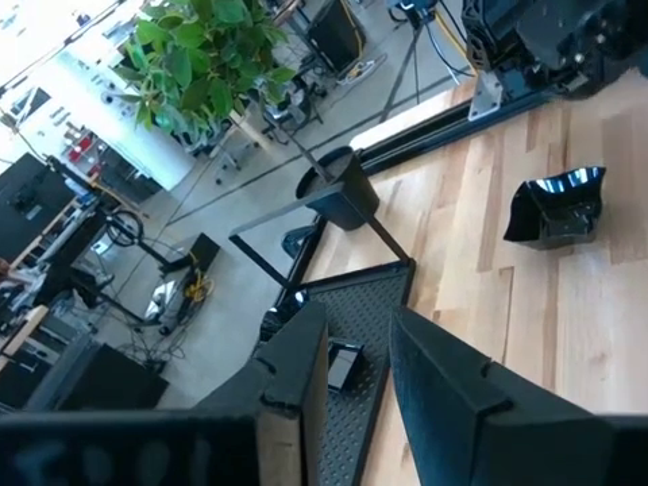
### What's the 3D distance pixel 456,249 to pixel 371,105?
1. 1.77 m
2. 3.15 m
2. 3.15 m

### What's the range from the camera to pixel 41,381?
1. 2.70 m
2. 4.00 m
1. 2.70 m

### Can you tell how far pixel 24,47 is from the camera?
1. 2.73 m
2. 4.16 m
2. 4.16 m

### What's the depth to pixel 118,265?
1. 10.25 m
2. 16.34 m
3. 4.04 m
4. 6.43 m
3. 4.04 m

